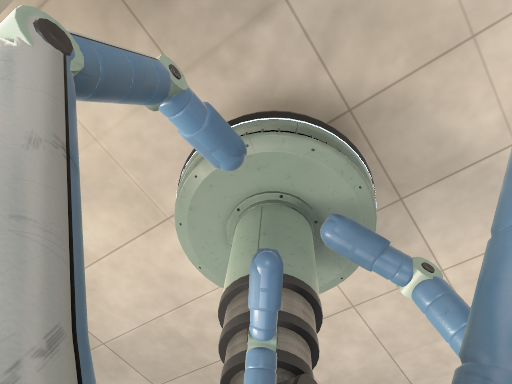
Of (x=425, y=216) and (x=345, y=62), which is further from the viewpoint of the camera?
(x=425, y=216)

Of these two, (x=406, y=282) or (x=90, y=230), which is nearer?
(x=406, y=282)

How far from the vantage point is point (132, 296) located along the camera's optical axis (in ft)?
4.187

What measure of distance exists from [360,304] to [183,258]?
1.976 ft

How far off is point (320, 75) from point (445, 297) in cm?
81.3

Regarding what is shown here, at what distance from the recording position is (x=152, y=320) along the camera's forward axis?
1.329 metres

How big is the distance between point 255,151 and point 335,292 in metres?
0.706

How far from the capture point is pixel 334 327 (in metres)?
1.285

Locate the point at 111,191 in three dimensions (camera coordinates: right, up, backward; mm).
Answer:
(-420, 1, -1072)

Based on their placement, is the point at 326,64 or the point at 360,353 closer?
the point at 326,64

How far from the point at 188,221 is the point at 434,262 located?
78.1cm

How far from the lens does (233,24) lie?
83.3 cm

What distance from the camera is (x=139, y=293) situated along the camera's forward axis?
126.7 cm

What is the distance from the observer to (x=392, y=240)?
1091 mm

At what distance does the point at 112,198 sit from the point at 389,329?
3.316 ft

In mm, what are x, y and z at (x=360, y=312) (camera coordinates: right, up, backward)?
(352, -406, -1242)

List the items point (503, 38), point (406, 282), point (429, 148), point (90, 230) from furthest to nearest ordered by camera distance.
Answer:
1. point (90, 230)
2. point (429, 148)
3. point (503, 38)
4. point (406, 282)

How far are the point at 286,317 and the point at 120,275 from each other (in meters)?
0.898

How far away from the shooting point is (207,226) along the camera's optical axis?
30.69 inches

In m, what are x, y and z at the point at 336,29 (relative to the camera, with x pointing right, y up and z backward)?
(0.180, 0.363, -0.824)

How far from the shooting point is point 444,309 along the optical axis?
12.7 centimetres

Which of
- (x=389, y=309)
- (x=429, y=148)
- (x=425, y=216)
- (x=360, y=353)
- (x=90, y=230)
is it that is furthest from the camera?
(x=360, y=353)

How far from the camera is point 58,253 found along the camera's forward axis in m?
0.046
